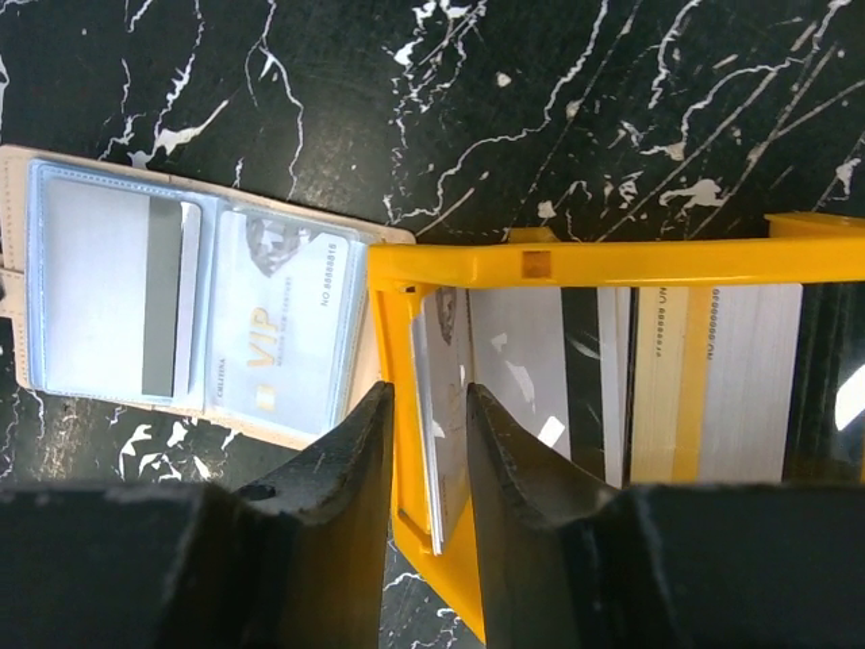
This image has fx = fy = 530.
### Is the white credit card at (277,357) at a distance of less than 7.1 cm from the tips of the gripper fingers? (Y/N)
N.

